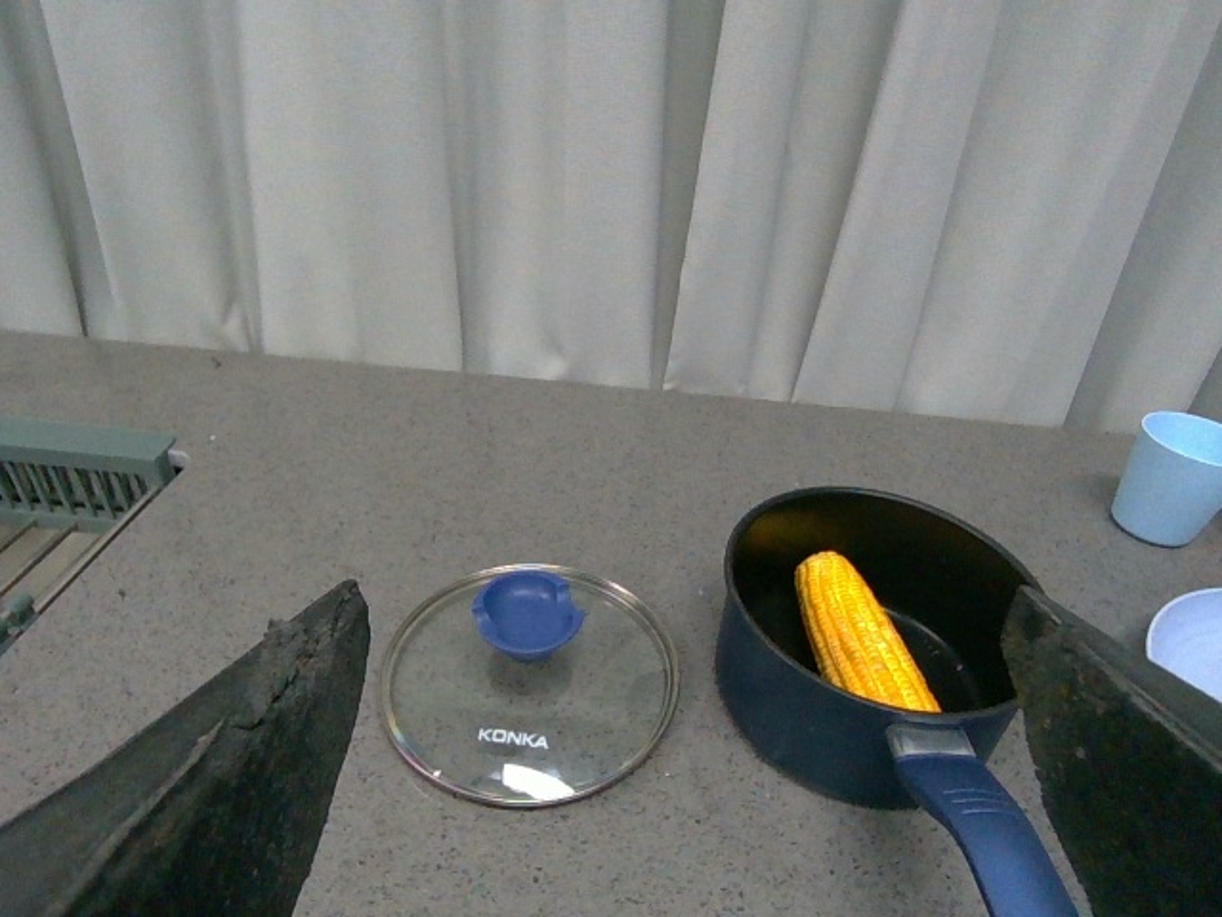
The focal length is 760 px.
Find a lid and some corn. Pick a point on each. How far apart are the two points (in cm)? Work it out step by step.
Lid: pixel (529, 684), depth ≈ 43.1 cm
Corn: pixel (862, 635), depth ≈ 39.8 cm
Offset across the image ≈ 18.1 cm
Depth offset = 43.1 - 39.8 = 3.3 cm
Total distance = √(offset across the image² + depth offset²) = √(18.1² + 3.3²) = 18.4 cm
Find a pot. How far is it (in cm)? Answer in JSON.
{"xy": [842, 736], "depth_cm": 35.1}
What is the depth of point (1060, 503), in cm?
63.0
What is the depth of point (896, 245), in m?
0.638
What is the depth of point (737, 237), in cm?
64.8
